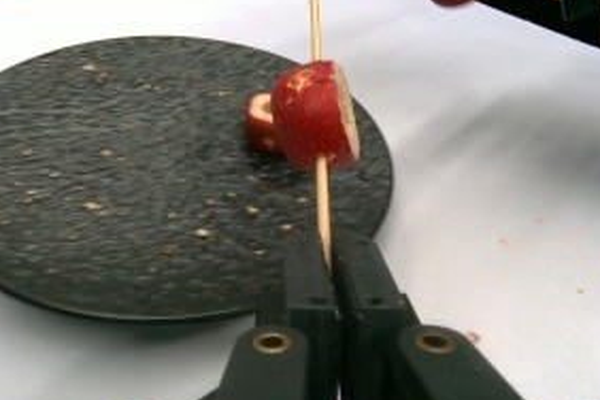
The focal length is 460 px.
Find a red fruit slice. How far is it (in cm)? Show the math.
Location: (313, 122)
Opposite edges: (304, 64), (320, 156)
Size in the image = sqrt((320 - 304)^2 + (156 - 64)^2) = 93 px
Actual size ≈ 2.0 cm
Distance = focal length * actual size / size in the image = 460 * 2.0 / 93 = 9.9 cm
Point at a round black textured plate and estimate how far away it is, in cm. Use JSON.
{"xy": [105, 201], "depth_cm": 20.3}
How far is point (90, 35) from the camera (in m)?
0.33
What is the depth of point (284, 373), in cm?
6.5
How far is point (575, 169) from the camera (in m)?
0.28
